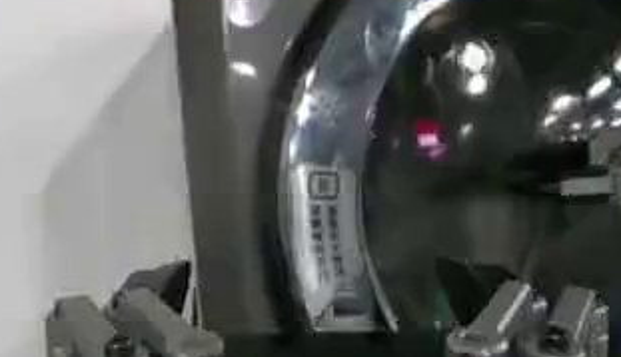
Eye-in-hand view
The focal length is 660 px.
- the door at x=500, y=100 → the point at x=294, y=184 length: 22.8 centimeters
- the point at x=296, y=76 distance from lens: 57.9 centimeters
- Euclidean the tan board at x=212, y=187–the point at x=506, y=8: not in this picture
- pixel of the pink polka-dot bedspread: no pink polka-dot bedspread visible
